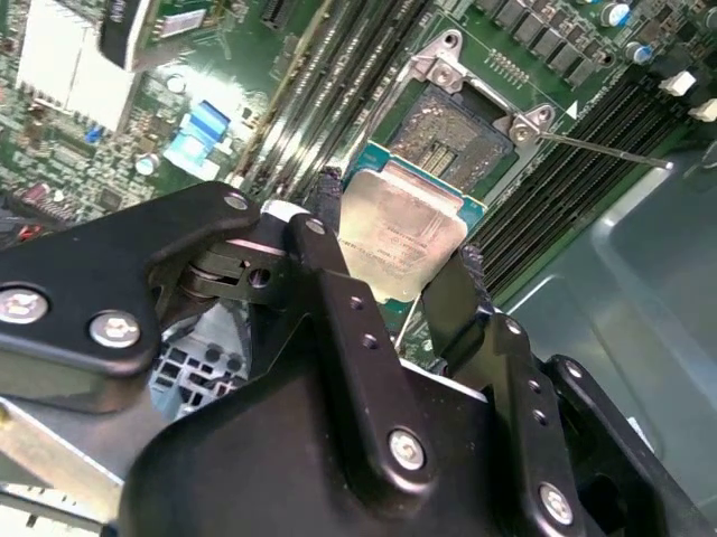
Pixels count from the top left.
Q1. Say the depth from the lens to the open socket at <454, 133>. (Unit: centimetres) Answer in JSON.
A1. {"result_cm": 21}

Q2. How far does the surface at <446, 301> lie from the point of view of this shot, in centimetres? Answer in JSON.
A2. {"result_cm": 14}

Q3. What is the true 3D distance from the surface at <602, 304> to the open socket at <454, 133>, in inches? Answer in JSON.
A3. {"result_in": 4}

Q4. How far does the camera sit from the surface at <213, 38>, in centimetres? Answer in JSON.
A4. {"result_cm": 19}

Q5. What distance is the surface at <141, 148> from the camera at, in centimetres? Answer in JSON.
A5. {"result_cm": 22}

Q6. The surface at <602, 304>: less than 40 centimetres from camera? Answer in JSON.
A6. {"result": true}

